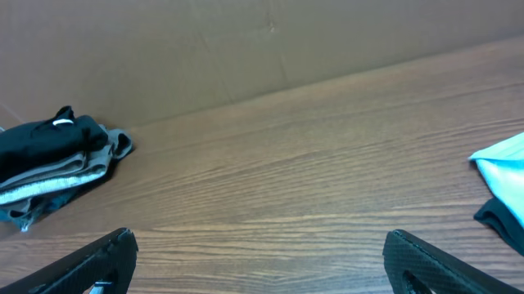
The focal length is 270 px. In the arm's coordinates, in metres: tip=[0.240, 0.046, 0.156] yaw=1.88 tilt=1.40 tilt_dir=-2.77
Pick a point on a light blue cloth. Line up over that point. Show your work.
Light blue cloth: at (499, 159)
Spot straight below the gripper: below the picture
Offset right in the picture ~ 0.206 m
Offset up in the picture ~ 0.157 m
Picture right, in the arm's axes = (cos(yaw), sin(yaw)) = (cos(1.88), sin(1.88)) = (-0.304, 0.953)
Picture up, in the arm's axes = (-sin(yaw), cos(yaw)) = (-0.953, -0.304)
Move = offset right * picture right + offset up * picture up = 0.206 * (-0.304, 0.953) + 0.157 * (-0.953, -0.304) = (-0.212, 0.149) m
Goal = tip + move = (0.240, 0.046) + (-0.212, 0.149) = (0.028, 0.195) m
Distance to move = sqrt((-0.212)**2 + 0.149**2) = 0.259 m
Lined up before the move (within 0.02 m)? 0.259 >= 0.02, so no
